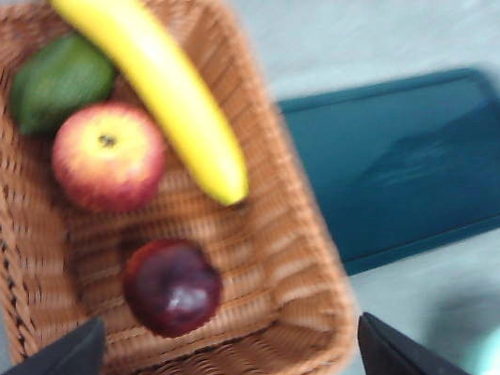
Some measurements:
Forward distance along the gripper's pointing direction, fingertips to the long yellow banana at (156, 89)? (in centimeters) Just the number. 19.6
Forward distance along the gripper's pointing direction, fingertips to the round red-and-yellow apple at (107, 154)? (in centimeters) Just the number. 14.5
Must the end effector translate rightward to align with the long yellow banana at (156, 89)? no
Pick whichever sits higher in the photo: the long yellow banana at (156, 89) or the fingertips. the long yellow banana at (156, 89)
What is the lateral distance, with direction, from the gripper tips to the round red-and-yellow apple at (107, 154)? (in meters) left 0.075
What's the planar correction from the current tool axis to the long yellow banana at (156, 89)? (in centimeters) left 5.3, then up 5.6
